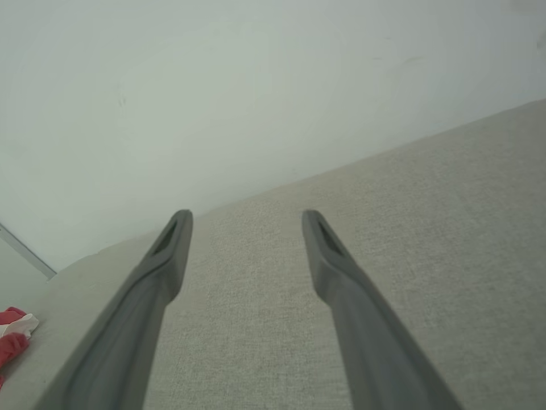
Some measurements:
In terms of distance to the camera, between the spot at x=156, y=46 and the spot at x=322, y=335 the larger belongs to the spot at x=156, y=46.
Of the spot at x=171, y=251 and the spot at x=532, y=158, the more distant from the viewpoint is the spot at x=532, y=158.
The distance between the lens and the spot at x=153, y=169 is 671 mm.
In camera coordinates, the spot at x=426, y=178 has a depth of 333 mm.
